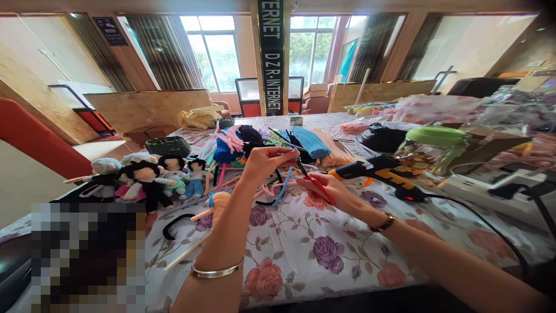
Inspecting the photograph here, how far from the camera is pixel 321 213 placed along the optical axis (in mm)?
272

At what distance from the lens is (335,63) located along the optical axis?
10.524 ft

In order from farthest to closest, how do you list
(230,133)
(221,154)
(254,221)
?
(230,133), (221,154), (254,221)

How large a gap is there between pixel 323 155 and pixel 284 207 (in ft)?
0.75

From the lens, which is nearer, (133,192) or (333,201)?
(333,201)

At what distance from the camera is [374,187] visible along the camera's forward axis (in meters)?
0.33

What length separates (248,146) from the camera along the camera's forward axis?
1.173 feet

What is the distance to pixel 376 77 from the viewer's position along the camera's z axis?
230.4cm

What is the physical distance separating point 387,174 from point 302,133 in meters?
0.33

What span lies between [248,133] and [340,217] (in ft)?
1.24

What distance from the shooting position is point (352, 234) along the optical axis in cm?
23.1

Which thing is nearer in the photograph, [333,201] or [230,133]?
[333,201]

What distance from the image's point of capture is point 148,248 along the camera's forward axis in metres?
0.23

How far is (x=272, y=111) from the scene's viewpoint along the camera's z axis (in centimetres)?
444.0

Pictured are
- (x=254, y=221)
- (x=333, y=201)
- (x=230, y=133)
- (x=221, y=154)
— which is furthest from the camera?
(x=230, y=133)

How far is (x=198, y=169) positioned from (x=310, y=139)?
358mm

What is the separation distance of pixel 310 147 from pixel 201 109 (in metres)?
0.73

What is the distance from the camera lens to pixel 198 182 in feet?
1.15

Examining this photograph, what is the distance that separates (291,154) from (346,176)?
0.512 feet

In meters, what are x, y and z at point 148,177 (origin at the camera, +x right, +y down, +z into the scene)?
(-0.258, 0.052, 0.287)

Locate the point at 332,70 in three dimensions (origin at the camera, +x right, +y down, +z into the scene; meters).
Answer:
(1.487, -2.870, 3.406)

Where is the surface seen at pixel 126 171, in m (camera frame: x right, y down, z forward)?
(-0.284, 0.032, 0.270)
